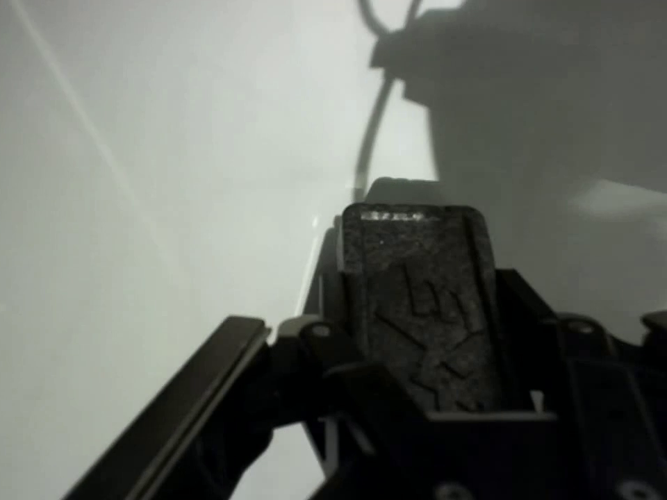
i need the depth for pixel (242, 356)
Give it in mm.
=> About 110 mm.
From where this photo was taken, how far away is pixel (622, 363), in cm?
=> About 10.6 cm.
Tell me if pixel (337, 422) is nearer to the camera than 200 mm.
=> Yep.
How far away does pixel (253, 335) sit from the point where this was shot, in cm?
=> About 11.7 cm.
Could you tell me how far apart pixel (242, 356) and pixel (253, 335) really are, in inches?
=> About 0.3 in.
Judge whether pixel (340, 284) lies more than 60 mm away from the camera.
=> Yep.
